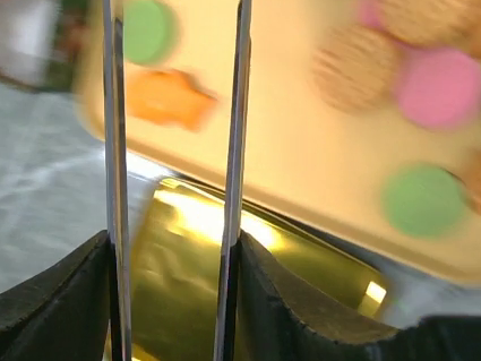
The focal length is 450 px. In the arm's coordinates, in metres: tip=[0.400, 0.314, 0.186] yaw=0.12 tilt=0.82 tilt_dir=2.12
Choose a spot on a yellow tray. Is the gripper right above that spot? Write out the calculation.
Yellow tray: at (320, 163)
Where the gripper would land: (284, 181)
Gap right in the image ≈ 0.023 m
Gap up in the image ≈ 0.012 m
Image right, in the arm's axes = (cos(yaw), sin(yaw)) = (cos(0.12), sin(0.12)) = (0.993, 0.120)
Image up, in the arm's axes = (-sin(yaw), cos(yaw)) = (-0.120, 0.993)
Move = gap right * image right + gap up * image up = 0.023 * (0.993, 0.120) + 0.012 * (-0.120, 0.993) = (0.021, 0.015) m
Goal = tip + move = (0.400, 0.314) + (0.021, 0.015) = (0.421, 0.329) m
Length of the move = sqrt(0.021^2 + 0.015^2) = 0.026 m
Lined up (within 0.02 m)? 0.026 >= 0.02, so no
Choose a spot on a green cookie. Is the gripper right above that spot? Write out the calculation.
Green cookie: at (423, 197)
Where the gripper would land: (284, 181)
Gap right in the image ≈ 0.082 m
Gap up in the image ≈ -0.005 m
Image right, in the arm's axes = (cos(yaw), sin(yaw)) = (cos(0.12), sin(0.12)) = (0.993, 0.120)
Image up, in the arm's axes = (-sin(yaw), cos(yaw)) = (-0.120, 0.993)
Move = gap right * image right + gap up * image up = 0.082 * (0.993, 0.120) + (-0.005) * (-0.120, 0.993) = (0.082, 0.005) m
Goal = tip + move = (0.400, 0.314) + (0.082, 0.005) = (0.482, 0.319) m
Length of the move = sqrt(0.082^2 + 0.005^2) = 0.082 m
Lined up (within 0.02 m)? 0.082 >= 0.02, so no
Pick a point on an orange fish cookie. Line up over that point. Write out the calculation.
Orange fish cookie: at (162, 97)
Where the gripper would land: (284, 181)
Gap right in the image ≈ -0.081 m
Gap up in the image ≈ 0.055 m
Image right, in the arm's axes = (cos(yaw), sin(yaw)) = (cos(0.12), sin(0.12)) = (0.993, 0.120)
Image up, in the arm's axes = (-sin(yaw), cos(yaw)) = (-0.120, 0.993)
Move = gap right * image right + gap up * image up = -0.081 * (0.993, 0.120) + 0.055 * (-0.120, 0.993) = (-0.087, 0.045) m
Goal = tip + move = (0.400, 0.314) + (-0.087, 0.045) = (0.313, 0.359) m
Length of the move = sqrt((-0.087)^2 + 0.045^2) = 0.098 m
Lined up before the move (within 0.02 m)? 0.098 >= 0.02, so no
